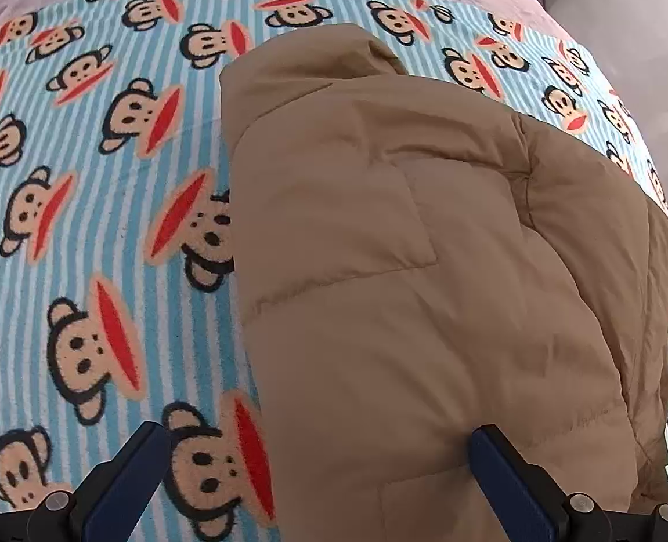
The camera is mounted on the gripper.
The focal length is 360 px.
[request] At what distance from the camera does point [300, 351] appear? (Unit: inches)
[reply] 4.7
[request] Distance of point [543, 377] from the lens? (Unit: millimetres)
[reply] 114
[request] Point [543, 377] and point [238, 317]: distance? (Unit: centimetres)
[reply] 16.4
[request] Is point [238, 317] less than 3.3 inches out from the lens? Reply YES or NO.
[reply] NO
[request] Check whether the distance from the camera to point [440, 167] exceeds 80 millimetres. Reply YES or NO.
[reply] YES
